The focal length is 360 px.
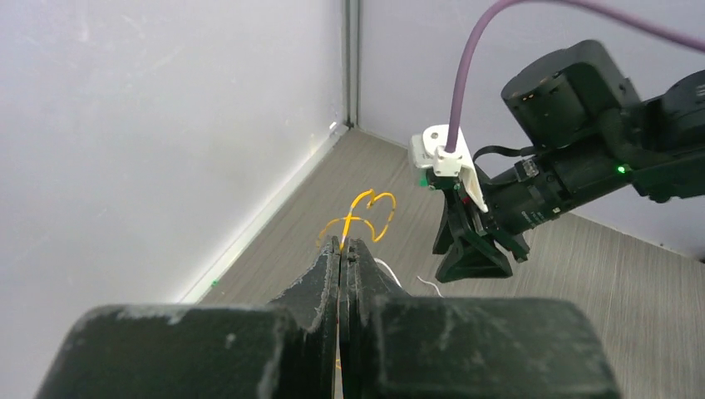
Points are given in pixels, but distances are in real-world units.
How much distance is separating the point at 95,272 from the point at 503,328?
19.41 inches

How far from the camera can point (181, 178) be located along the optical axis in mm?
470

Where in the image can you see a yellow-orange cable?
(366,214)

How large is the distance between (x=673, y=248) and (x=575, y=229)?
7.10 inches

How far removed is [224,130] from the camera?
50.2 centimetres

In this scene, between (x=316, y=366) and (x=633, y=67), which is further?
(x=633, y=67)

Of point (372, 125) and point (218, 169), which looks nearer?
point (218, 169)

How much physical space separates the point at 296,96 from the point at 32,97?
1.246ft

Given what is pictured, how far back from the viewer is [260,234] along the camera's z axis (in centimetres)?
62.5

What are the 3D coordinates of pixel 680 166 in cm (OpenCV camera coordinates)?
(21.2, -2.2, 23.0)

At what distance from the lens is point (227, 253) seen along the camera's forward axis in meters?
0.604

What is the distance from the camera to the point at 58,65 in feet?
0.986

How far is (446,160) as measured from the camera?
0.911ft

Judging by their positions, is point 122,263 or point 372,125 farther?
point 372,125

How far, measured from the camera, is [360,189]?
0.690 metres

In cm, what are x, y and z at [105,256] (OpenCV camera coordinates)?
(-28.7, 6.5, 41.3)

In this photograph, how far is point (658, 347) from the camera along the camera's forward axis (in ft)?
1.673

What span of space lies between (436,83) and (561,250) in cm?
37.0
